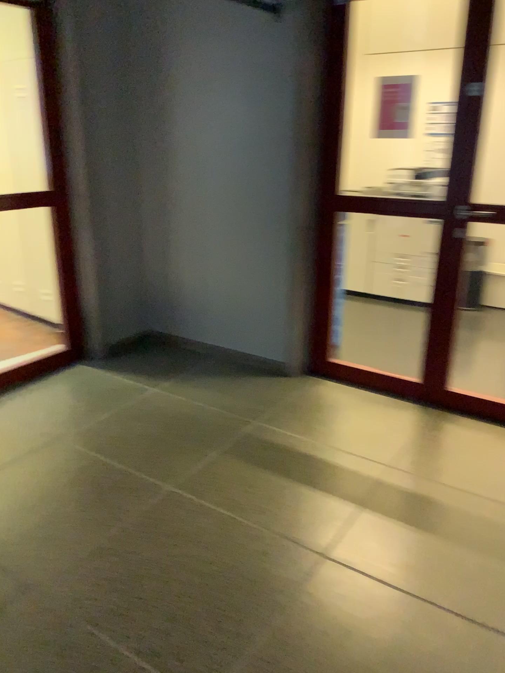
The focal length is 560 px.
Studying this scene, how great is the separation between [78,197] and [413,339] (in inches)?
98.2

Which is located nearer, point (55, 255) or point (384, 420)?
point (384, 420)

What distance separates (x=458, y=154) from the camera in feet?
8.90

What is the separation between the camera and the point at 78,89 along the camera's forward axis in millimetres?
3197

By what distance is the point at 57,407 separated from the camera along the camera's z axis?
3047mm

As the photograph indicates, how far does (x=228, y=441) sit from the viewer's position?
108 inches

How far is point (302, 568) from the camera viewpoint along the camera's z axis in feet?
6.35

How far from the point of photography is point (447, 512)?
7.31 ft

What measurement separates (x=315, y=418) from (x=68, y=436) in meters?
1.26

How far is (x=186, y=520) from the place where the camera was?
2163mm

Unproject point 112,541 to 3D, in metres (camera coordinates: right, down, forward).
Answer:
(-0.51, 0.75, 2.05)

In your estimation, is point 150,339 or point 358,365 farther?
point 150,339

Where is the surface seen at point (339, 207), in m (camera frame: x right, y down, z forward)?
(0.49, -0.73, 3.14)

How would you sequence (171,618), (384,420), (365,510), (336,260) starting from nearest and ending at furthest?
(171,618) → (365,510) → (384,420) → (336,260)

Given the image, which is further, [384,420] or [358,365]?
[358,365]

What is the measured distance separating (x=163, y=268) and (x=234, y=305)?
0.62 metres

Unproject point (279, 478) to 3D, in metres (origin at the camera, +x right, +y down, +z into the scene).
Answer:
(0.12, 0.62, 2.44)

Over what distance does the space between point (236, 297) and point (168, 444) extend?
123cm

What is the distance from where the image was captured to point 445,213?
280 centimetres

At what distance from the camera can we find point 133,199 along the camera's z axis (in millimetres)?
3770

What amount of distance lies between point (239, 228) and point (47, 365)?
1466 mm

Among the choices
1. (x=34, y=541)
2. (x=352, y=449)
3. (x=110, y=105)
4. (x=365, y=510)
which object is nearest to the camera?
(x=34, y=541)

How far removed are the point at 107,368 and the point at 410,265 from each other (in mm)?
2816
